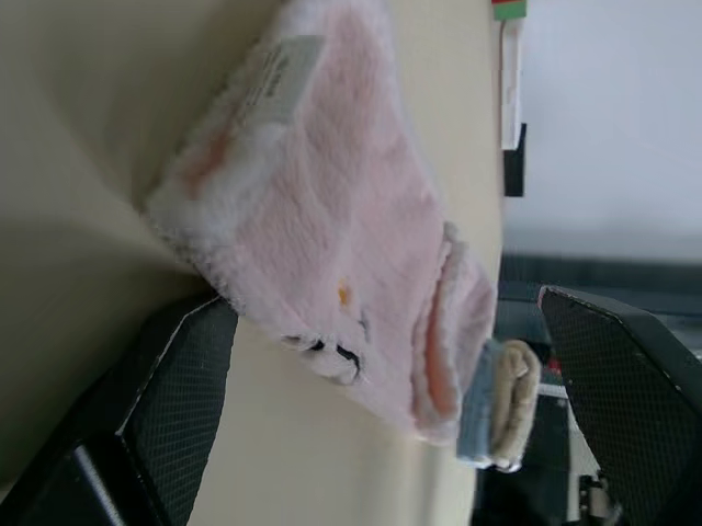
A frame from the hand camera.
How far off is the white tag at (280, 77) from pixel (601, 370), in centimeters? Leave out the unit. 8.0
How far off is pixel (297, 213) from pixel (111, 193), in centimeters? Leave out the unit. 3.5
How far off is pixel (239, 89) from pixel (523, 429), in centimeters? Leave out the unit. 54.9
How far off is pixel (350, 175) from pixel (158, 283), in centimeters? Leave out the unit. 5.6
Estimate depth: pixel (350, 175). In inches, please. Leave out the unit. 4.4
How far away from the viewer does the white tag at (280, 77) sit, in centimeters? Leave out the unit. 7.9
